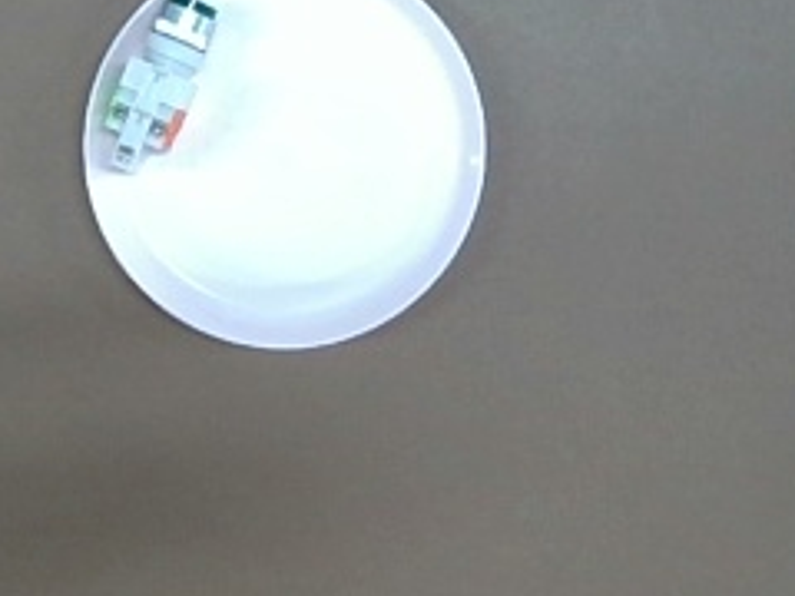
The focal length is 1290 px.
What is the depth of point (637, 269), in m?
0.605
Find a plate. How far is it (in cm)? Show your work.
Position in the image: (313, 200)
Edge pixels: (84, 149), (485, 149)
Span in pixels = 485 - 84 = 401 px
True span ≈ 18.5 cm
Depth = focal length * true span / span in pixels = 1290 * 18.5 / 401 = 59.5 cm
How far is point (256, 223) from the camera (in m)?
0.608
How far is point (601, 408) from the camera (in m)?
0.612
